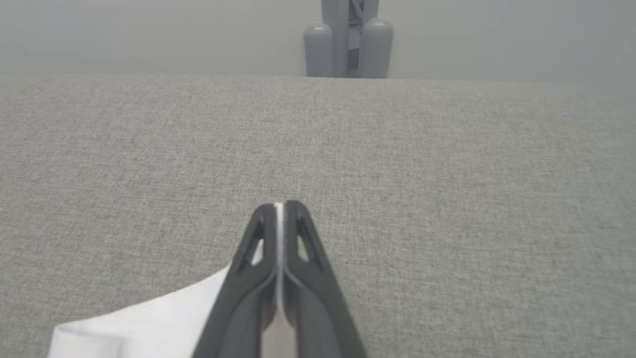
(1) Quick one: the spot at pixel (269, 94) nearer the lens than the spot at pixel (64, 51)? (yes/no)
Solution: yes
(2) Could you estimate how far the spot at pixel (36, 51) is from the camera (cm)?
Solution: about 49 centimetres
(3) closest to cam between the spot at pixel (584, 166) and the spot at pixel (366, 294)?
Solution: the spot at pixel (366, 294)
